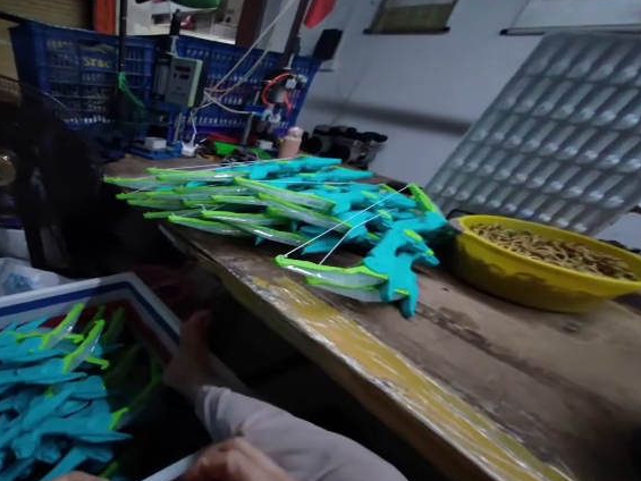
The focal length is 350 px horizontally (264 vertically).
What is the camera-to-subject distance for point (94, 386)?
2.270 ft

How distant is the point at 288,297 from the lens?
599mm

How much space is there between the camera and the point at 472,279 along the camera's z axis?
33.96 inches

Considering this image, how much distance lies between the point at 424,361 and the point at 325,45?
3241 mm

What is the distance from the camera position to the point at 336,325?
567 millimetres

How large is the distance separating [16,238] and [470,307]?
60.62 inches

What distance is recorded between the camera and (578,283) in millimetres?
801

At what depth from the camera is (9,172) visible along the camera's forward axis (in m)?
0.64

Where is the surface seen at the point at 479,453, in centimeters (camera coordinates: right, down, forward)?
(15.1, 29.6, 43.6)

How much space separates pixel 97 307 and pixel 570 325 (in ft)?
3.40

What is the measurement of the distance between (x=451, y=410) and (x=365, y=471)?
0.487 feet

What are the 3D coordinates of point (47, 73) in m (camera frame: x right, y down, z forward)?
(-0.922, -0.789, 1.022)

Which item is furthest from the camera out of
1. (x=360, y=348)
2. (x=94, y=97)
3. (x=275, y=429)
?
(x=94, y=97)

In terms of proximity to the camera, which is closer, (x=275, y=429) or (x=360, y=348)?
(x=275, y=429)

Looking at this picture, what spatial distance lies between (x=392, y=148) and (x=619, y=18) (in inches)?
44.83

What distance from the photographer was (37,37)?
98.3cm

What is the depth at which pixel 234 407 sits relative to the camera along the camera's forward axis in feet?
1.65

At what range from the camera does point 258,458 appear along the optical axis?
0.767 feet

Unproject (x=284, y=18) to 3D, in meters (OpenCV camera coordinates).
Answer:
(-0.176, -1.236, 1.598)

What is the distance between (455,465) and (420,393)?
91mm

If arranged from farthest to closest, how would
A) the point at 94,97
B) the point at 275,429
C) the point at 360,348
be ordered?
the point at 94,97 → the point at 360,348 → the point at 275,429
